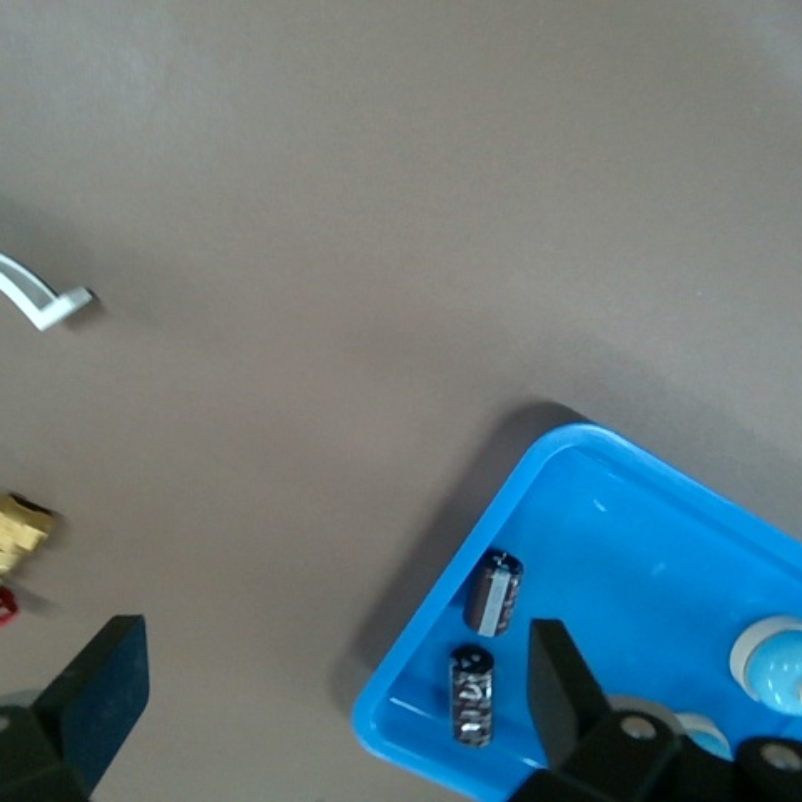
* **Image vertical correction to aim the jaws at the white C-shaped clip located at [32, 296]:** Up.
* **TCP delta to the black capacitor located at [470, 664]:** 70 mm right, then 127 mm down, then 247 mm forward.
* **the blue tray located at [652, 567] L/R of the jaws:** Right.
* **the white C-shaped clip located at [32, 296] left/right from fingers:** 175 mm left.
* **fingertip plane to the white C-shaped clip located at [32, 296]:** 191 mm.
